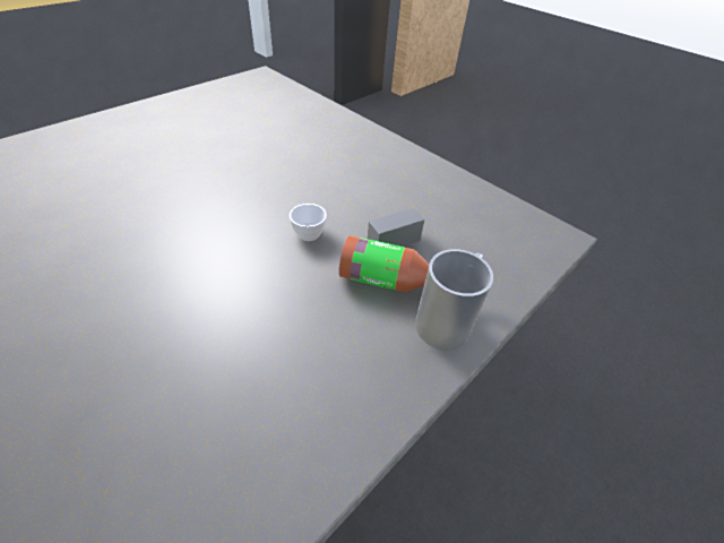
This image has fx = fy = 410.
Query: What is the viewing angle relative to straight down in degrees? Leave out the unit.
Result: 43
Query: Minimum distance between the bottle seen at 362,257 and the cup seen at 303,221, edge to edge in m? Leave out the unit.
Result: 0.05
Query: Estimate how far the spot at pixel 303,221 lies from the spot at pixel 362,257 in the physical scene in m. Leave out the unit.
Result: 0.15
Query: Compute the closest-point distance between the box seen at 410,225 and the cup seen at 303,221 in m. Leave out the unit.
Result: 0.06
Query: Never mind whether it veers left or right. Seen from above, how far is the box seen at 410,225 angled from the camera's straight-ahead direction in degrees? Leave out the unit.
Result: 59
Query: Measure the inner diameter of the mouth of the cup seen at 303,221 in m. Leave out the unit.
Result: 0.05
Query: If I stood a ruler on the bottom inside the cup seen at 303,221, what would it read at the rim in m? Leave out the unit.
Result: 0.03
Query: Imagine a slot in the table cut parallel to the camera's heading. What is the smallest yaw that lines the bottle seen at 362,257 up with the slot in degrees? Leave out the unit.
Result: 78
